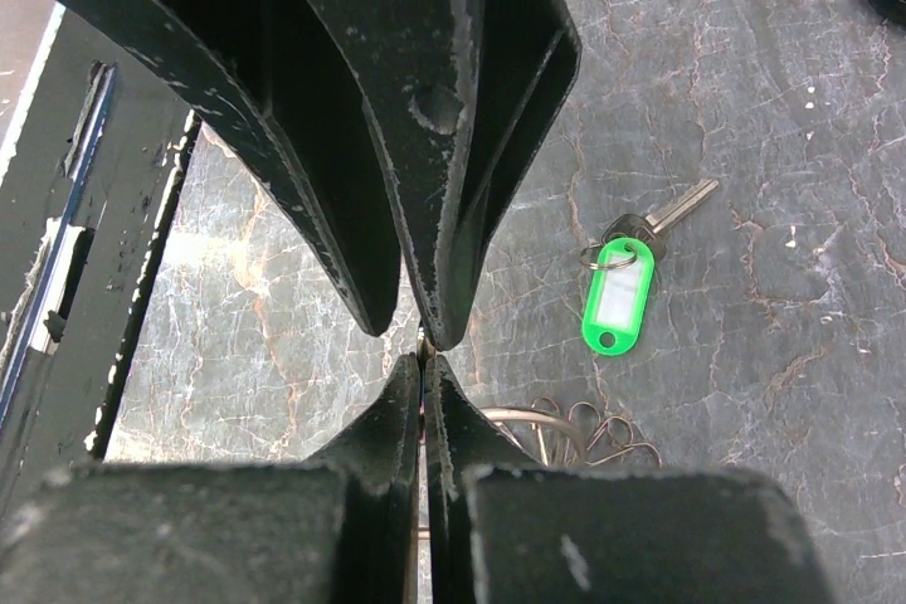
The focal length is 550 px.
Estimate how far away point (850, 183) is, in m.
0.210
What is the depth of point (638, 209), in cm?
22.7
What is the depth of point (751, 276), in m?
0.211
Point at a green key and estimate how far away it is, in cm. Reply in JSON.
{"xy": [614, 298], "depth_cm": 21.7}
